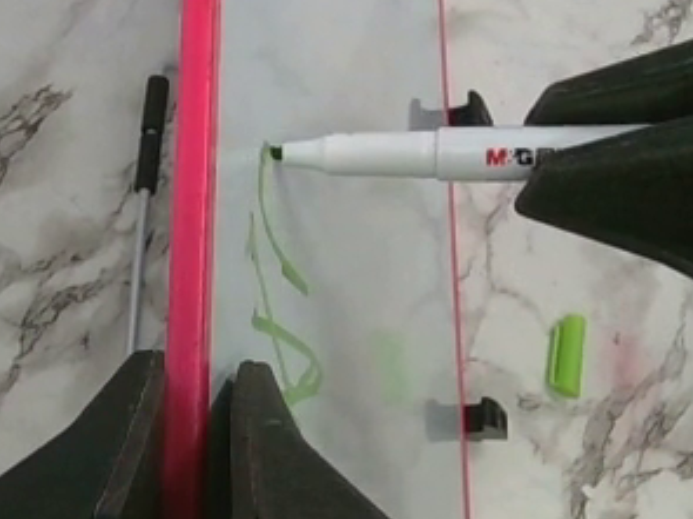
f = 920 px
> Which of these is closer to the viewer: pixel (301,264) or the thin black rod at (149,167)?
pixel (301,264)
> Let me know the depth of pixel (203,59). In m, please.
approx. 0.149 m
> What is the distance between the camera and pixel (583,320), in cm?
approx. 48.8 cm
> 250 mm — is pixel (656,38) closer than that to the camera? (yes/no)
no
